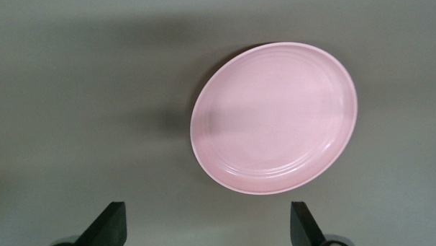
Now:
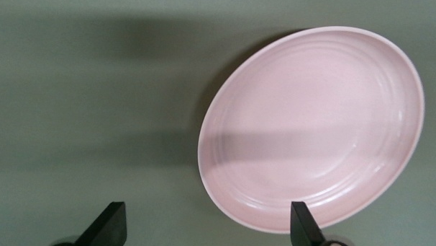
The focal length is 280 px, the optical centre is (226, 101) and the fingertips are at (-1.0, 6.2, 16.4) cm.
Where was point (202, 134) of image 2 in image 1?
[191, 116]
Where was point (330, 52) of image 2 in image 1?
[286, 59]
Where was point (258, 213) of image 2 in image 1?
[241, 179]
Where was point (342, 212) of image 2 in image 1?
[303, 178]
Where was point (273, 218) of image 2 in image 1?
[253, 184]
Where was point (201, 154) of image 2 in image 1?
[193, 131]
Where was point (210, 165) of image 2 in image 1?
[200, 140]
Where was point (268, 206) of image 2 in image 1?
[248, 175]
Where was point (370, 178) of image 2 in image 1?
[323, 153]
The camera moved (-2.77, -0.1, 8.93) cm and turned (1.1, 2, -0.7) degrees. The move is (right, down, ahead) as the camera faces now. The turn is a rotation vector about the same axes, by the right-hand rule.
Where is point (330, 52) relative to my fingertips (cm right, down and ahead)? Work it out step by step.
Same point in image 1: (286, 59)
Lens distortion: small
Without the rotation = (286, 59) rotated by (-1.1, -2, 0.7) degrees = (276, 65)
Disparity in x = 276 - 330 = -54 px
Pixels from centre = 276 - 226 = 50 px
Depth = (focal length × move right - pixels from centre × move ahead) / disparity = (280 × (-2.77) - 50 × 8.93) / (-54) = (-775.6 - 446.5) / (-54) = -1222.1 / (-54) = 22.6 cm
Right of the camera = (x - centre x) × depth / focal length = (330 - 226) × 22.6 / 280 = 8.4 cm
Down from the camera = (y - centre y) × depth / focal length = (52 - 101) × 22.6 / 280 = -4.0 cm
From the fingertips = (right, down, depth) - fingertips = (8.4, -4.0, 22.6) - (-1.0, 6.2, 16.4) = (9.4, -10.2, 6.2) cm
If I closed now, would that point be between the fingertips? no
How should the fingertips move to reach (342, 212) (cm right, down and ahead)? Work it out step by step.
Same point in image 1: (303, 178)
Lens distortion: small
Without the rotation = (303, 178) rotated by (-1.1, -2, 0.7) degrees = (292, 184)
Disparity in x = 292 - 342 = -50 px
Pixels from centre = 292 - 226 = 66 px
Depth = (focal length × move right - pixels from centre × move ahead) / disparity = (280 × (-2.77) - 66 × 8.93) / (-50) = (-775.6 - 589.38) / (-50) = -1364.98 / (-50) = 27.3 cm
Right of the camera = (x - centre x) × depth / focal length = (342 - 226) × 27.3 / 280 = 11.3 cm
Down from the camera = (y - centre y) × depth / focal length = (212 - 101) × 27.3 / 280 = 10.8 cm
From the fingertips = (right, down, depth) - fingertips = (11.3, 10.8, 27.3) - (-1.0, 6.2, 16.4) = (12.3, 4.6, 10.9) cm
If I closed now, would that point be between the fingertips? no
